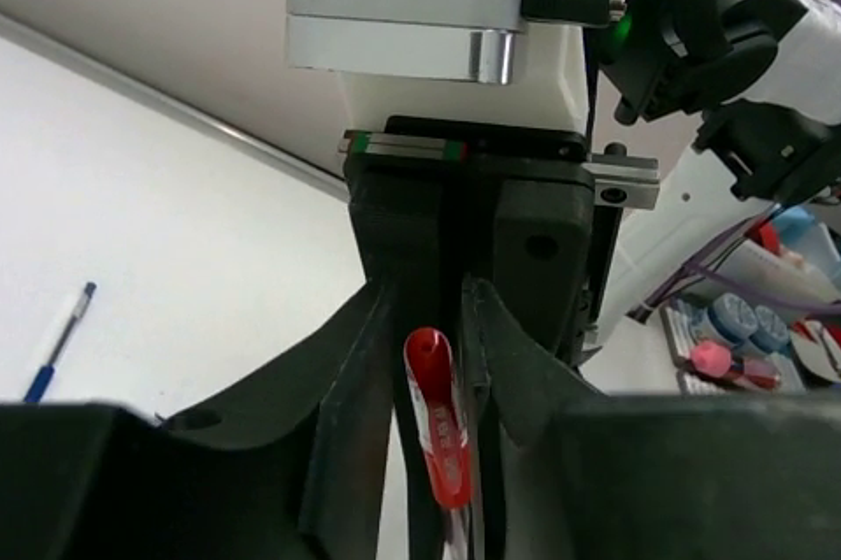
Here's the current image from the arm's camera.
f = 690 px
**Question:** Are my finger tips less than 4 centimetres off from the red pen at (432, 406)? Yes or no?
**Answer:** yes

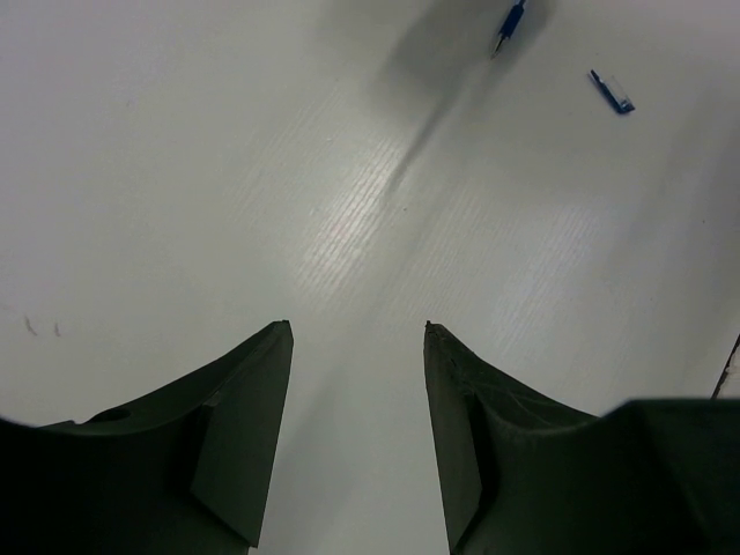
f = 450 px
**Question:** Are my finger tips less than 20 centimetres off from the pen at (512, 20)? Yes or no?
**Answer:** no

